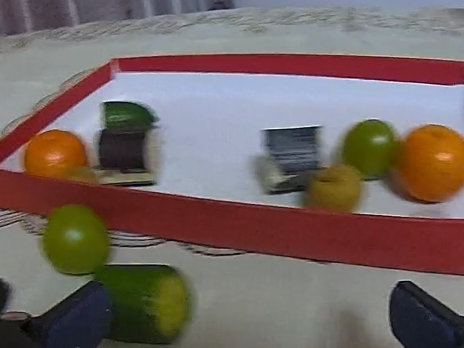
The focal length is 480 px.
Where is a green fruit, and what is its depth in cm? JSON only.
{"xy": [77, 245], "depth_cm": 21.6}
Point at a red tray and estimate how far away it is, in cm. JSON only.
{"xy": [188, 90], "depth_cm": 40.1}
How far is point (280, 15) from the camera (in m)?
0.625
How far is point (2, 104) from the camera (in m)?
0.452
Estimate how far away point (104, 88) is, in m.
0.404
